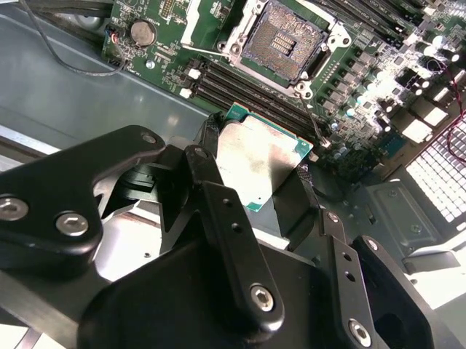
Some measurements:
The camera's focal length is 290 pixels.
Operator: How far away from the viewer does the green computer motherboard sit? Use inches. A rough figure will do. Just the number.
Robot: 11
